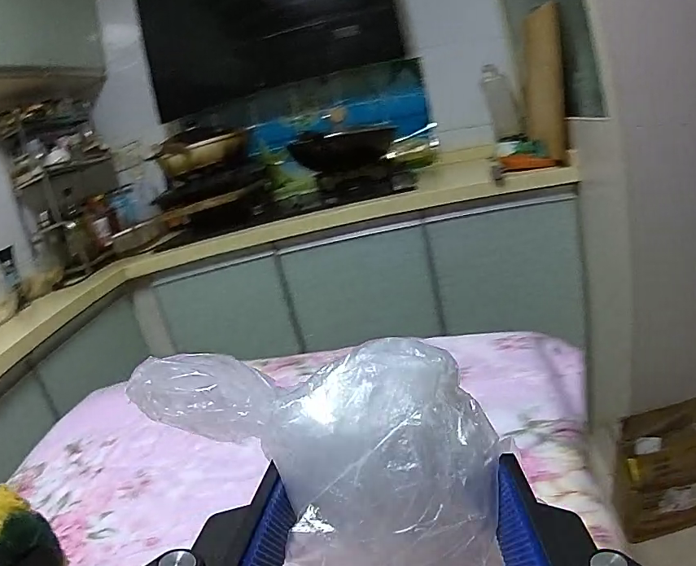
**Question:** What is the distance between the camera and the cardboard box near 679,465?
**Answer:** About 32.0 inches

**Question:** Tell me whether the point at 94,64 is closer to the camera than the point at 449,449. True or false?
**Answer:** False

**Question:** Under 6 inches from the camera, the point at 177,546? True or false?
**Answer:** False

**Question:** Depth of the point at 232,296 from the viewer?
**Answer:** About 49.6 inches

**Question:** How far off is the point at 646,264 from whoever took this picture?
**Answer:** About 33.7 inches

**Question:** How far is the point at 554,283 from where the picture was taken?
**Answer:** About 45.9 inches

